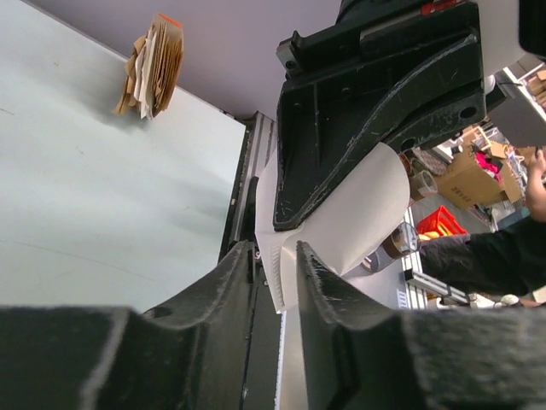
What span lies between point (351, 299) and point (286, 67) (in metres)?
0.15

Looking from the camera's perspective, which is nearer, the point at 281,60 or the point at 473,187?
the point at 281,60

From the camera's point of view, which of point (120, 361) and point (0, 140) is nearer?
point (120, 361)

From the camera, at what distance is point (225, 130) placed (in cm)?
76.7

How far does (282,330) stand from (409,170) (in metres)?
0.66

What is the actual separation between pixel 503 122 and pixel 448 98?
2.954 feet

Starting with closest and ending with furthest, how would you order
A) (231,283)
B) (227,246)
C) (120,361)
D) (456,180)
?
(120,361)
(231,283)
(227,246)
(456,180)

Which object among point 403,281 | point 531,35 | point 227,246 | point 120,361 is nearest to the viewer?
point 120,361

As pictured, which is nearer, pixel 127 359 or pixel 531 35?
pixel 127 359

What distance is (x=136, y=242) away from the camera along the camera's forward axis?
52.7 centimetres

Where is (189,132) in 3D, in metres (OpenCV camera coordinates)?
(-0.181, -0.157, 0.701)

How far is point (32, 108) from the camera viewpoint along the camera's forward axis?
530mm

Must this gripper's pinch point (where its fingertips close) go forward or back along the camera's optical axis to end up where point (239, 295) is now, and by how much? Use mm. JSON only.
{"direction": "back", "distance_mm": 42}

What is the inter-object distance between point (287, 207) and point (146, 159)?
20.00 inches

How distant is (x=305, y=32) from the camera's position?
679 mm

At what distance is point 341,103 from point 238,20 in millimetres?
596

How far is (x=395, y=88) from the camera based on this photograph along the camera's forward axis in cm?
15.9

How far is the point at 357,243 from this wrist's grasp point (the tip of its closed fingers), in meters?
0.05

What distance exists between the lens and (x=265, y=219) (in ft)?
0.59

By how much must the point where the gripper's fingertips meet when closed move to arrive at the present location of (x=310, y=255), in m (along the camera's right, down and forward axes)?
(0.015, 0.000, -0.026)

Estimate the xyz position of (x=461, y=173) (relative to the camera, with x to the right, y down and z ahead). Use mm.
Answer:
(1727, -313, 3073)

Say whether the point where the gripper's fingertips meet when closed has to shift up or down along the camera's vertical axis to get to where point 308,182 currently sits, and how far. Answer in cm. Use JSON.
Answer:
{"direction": "up", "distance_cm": 3.1}

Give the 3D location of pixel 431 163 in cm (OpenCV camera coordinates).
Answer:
(74.9, -21.2, 160.0)

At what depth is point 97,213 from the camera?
51.4 centimetres

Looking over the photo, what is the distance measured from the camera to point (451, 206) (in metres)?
3.36

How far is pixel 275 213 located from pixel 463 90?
4.46 inches

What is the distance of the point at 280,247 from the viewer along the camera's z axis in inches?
6.55
